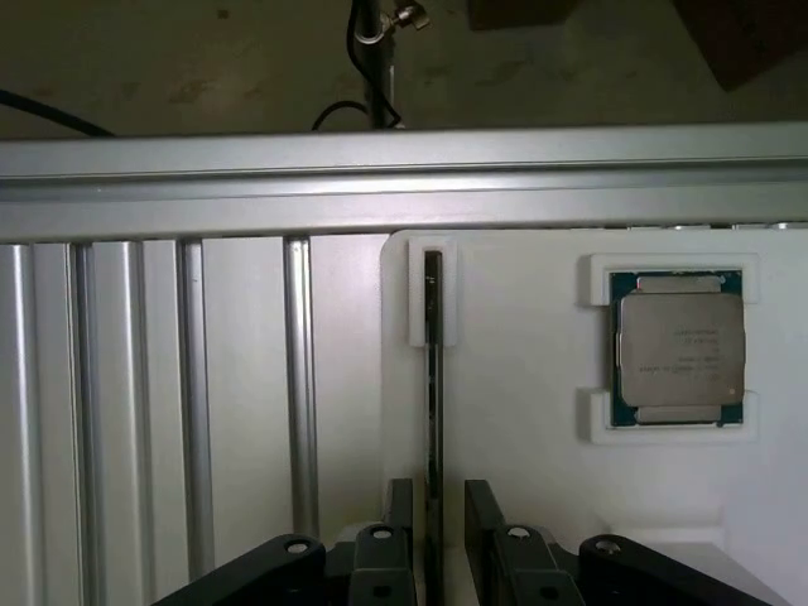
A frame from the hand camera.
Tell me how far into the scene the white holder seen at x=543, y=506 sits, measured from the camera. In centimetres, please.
Estimated at 17.6cm.
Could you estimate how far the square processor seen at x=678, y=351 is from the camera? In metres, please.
That's 0.164m.
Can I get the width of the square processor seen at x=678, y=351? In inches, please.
Probably around 1.7in.
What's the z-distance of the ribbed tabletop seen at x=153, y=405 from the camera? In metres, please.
Around 0.184m.
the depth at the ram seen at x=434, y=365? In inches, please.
I'd estimate 6.3in.
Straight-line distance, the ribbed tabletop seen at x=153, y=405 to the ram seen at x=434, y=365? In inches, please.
4.2in or so.
